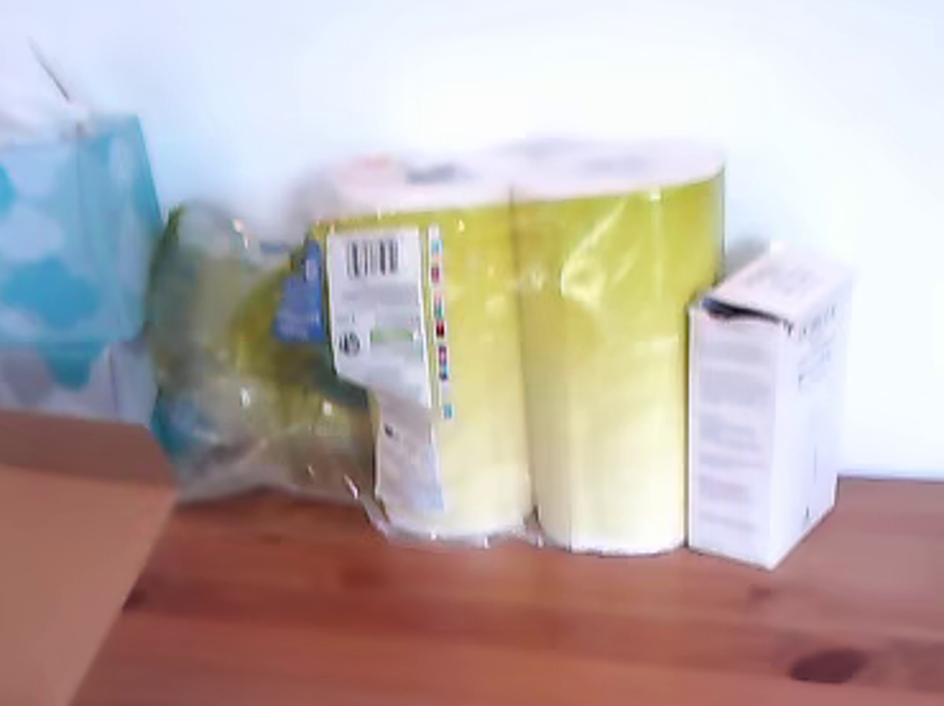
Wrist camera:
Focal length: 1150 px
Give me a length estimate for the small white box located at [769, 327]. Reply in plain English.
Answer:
Based on the photo, the length of the small white box located at [769, 327] is estimated at 177 millimeters.
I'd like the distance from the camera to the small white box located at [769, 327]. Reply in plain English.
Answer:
From the viewpoint of this photo, the small white box located at [769, 327] is 595 millimeters away.
